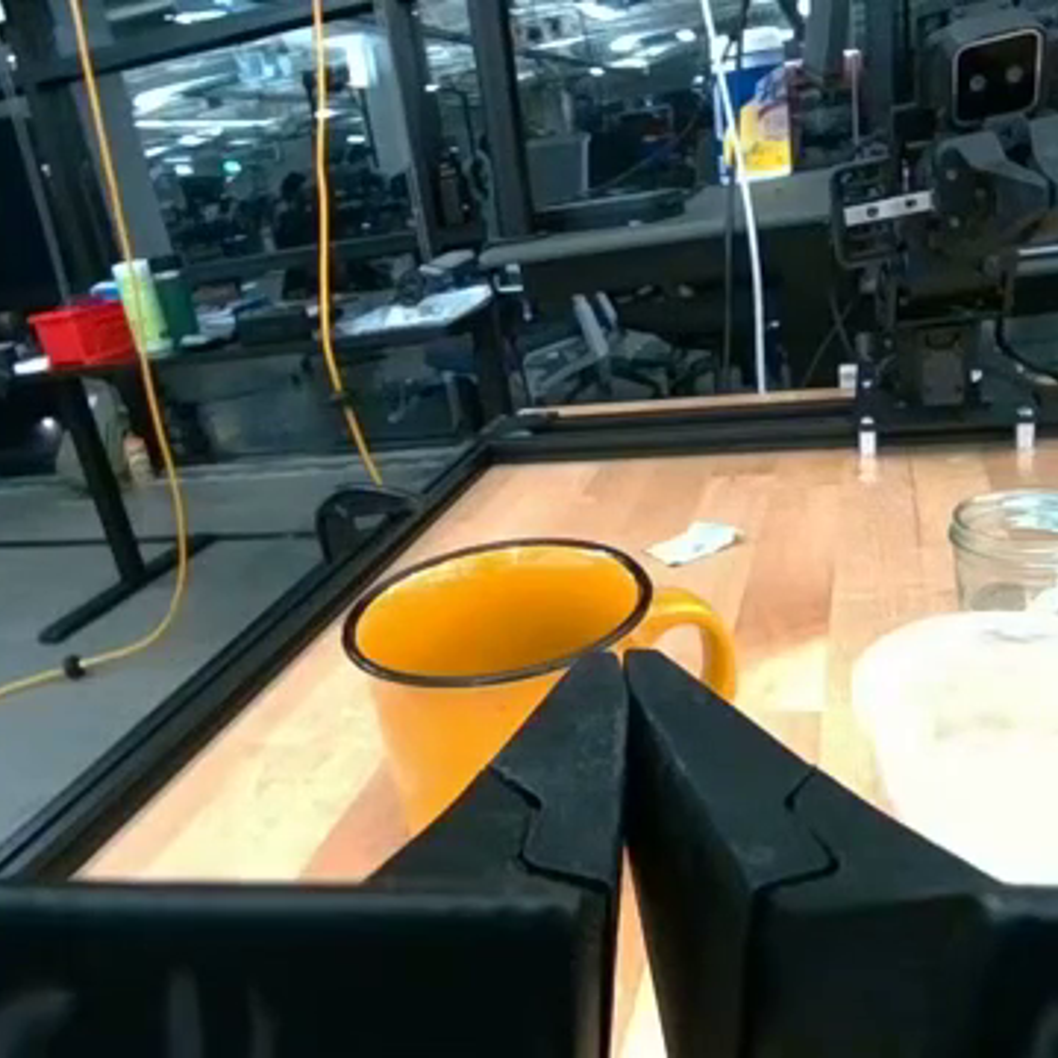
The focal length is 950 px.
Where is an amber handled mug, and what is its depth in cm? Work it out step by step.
Location: (468, 633)
Endpoints: (380, 713), (675, 588)
Apparent size = sqrt((675 - 380)^2 + (713 - 588)^2) = 320 px
Physical size: about 12.0 cm
Distance = focal length * physical size / apparent size = 950 * 12.0 / 320 = 35.6 cm
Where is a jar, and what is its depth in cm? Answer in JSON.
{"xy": [1035, 539], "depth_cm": 45.7}
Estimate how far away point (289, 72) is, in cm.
341.4
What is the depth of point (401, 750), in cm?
32.6
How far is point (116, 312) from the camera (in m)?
2.350
